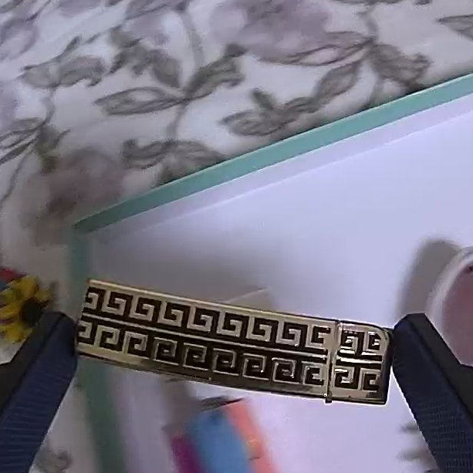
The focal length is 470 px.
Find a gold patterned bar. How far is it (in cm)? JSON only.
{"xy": [133, 327], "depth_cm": 11.0}
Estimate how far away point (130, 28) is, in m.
0.306
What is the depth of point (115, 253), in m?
0.246
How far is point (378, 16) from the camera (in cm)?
25.5
